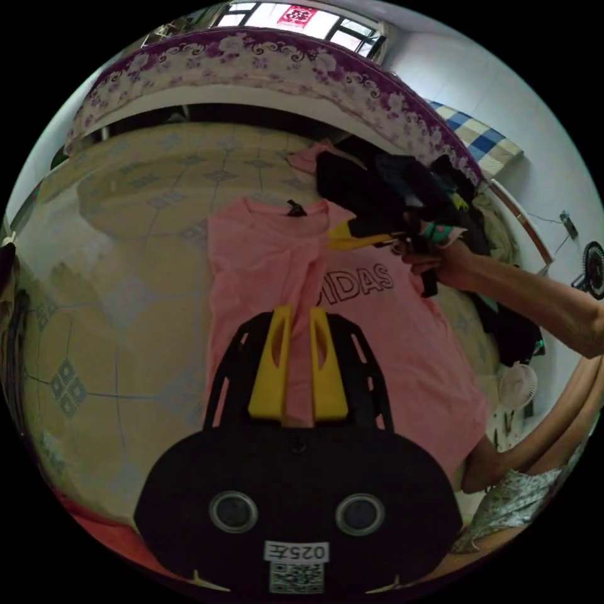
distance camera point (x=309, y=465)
40 mm

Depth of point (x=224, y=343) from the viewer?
206 mm

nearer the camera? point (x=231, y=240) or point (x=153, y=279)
Point (x=153, y=279)

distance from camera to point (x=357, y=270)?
356 mm

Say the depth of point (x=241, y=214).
340 mm

